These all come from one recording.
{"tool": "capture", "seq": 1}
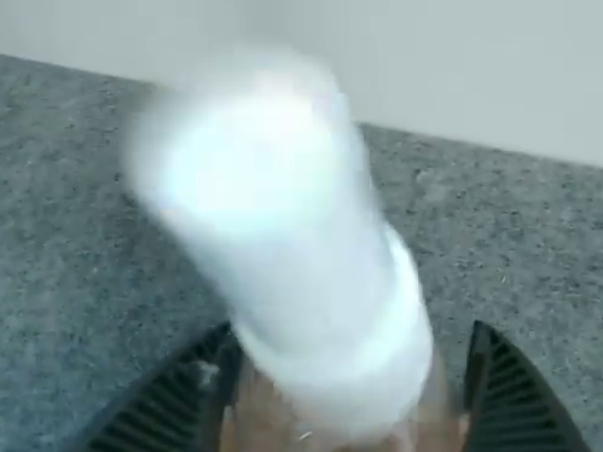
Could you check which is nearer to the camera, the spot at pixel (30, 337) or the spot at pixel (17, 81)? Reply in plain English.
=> Of the spot at pixel (17, 81) and the spot at pixel (30, 337), the one nearer the lens is the spot at pixel (30, 337).
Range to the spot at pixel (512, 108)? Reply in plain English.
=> The estimated depth of the spot at pixel (512, 108) from the camera is 24.5cm.
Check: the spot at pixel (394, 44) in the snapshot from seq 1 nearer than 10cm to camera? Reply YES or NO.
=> NO
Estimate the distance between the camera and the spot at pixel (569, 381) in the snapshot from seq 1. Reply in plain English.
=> The range from the camera to the spot at pixel (569, 381) in the snapshot from seq 1 is 19.4cm.
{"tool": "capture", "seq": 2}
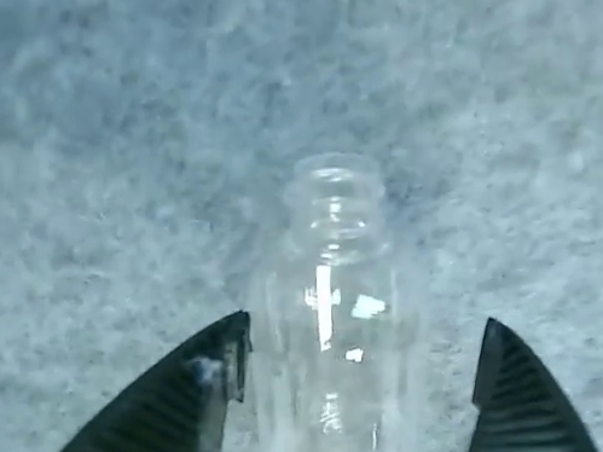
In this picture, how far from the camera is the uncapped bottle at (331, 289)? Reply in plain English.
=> The uncapped bottle at (331, 289) sits 13.5cm from the camera.
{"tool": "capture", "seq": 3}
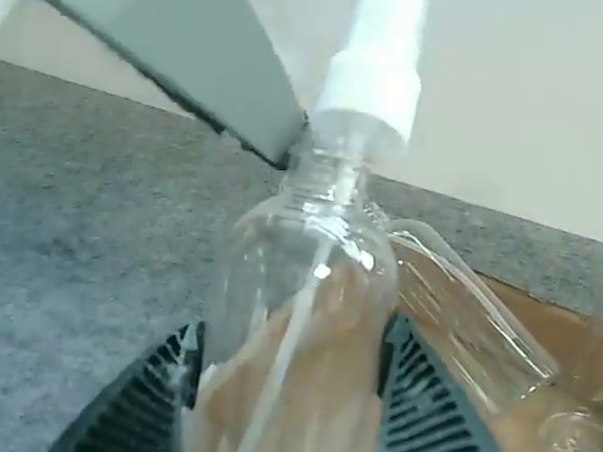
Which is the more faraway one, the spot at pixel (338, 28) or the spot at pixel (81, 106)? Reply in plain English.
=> Depth comparison of the spot at pixel (338, 28) and the spot at pixel (81, 106): the farther is the spot at pixel (81, 106).
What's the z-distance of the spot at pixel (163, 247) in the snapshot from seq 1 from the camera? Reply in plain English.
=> From the lens, the spot at pixel (163, 247) in the snapshot from seq 1 is about 23.6cm away.
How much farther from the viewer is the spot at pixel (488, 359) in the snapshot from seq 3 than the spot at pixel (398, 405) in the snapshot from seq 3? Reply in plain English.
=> The spot at pixel (488, 359) in the snapshot from seq 3 is more remote from the camera than the spot at pixel (398, 405) in the snapshot from seq 3 by 16.1cm.
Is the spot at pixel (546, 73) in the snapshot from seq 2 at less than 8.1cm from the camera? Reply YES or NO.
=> NO
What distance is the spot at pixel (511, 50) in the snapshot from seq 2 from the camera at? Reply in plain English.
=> The camera depth at the spot at pixel (511, 50) in the snapshot from seq 2 is 11.8cm.
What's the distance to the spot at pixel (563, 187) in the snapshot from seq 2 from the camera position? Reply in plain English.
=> Seen from the camera, the spot at pixel (563, 187) in the snapshot from seq 2 lies at a depth of 13.1cm.
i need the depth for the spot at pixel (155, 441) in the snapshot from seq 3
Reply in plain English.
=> Relative to the camera, the spot at pixel (155, 441) in the snapshot from seq 3 sits at a depth of 9.1cm.
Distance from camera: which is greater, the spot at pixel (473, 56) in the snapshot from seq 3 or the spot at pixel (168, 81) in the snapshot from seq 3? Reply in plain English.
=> For the spot at pixel (473, 56) in the snapshot from seq 3 versus the spot at pixel (168, 81) in the snapshot from seq 3, the deeper object is the spot at pixel (473, 56) in the snapshot from seq 3.
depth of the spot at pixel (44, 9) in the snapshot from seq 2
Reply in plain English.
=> Along the camera's viewing axis, the spot at pixel (44, 9) in the snapshot from seq 2 is 12.1cm out.
